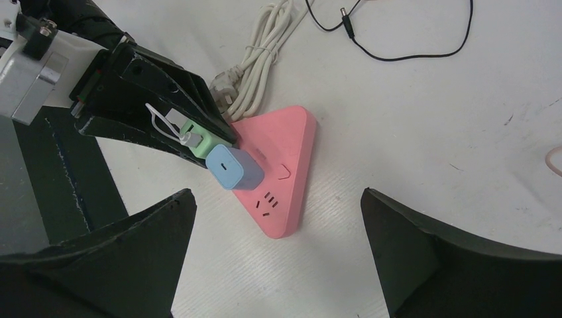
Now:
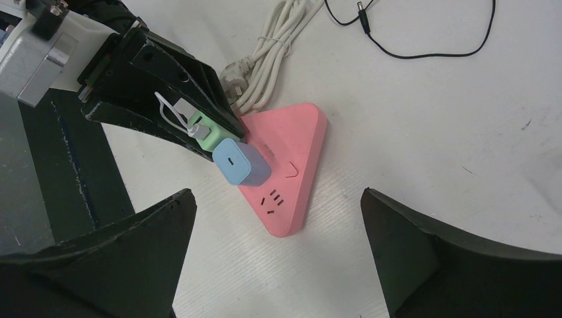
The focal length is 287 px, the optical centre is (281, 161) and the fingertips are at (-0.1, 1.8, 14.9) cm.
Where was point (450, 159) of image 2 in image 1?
[438, 157]
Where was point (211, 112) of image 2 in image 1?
[202, 120]
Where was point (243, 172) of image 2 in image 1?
[236, 177]
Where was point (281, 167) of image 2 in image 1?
[274, 170]
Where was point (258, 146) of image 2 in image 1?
[250, 150]
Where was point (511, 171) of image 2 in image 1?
[496, 166]
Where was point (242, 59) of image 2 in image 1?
[231, 68]
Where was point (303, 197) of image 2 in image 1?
[297, 198]
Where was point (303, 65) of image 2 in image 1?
[291, 71]
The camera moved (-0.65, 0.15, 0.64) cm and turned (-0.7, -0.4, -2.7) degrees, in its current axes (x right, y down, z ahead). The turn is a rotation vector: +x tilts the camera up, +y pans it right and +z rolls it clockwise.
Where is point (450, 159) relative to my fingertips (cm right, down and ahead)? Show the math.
In image 1: (438, 157)
Lens distortion: small
With the camera's turn undone = (438, 157) rotated by (0.7, 0.4, 2.7) degrees = (441, 161)
Parallax in x = 441 - 450 = -9 px, too small to triangulate
Estimated depth: about 27.9 cm
Right of the camera: about 16.6 cm
Down from the camera: about -0.2 cm
From the fingertips = (right, down, depth) - fingertips = (16.6, -0.2, 27.9) - (-0.1, 1.8, 14.9) = (16.7, -2.0, 13.0) cm
Is that point where the fingertips would close? no
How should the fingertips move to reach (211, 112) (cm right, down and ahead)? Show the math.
In image 1: (202, 120)
Lens distortion: small
With the camera's turn undone = (202, 120) rotated by (0.7, 0.4, 2.7) degrees = (206, 113)
Parallax in x = 206 - 211 = -5 px, too small to triangulate
Estimated depth: about 27.0 cm
Right of the camera = (x - centre x) * depth / focal length = (211 - 281) * 27.0 / 287 = -6.6 cm
Down from the camera = (y - centre y) * depth / focal length = (112 - 161) * 27.0 / 287 = -4.6 cm
From the fingertips = (right, down, depth) - fingertips = (-6.6, -4.6, 27.0) - (-0.1, 1.8, 14.9) = (-6.5, -6.4, 12.1) cm
Is that point where the fingertips would close? no
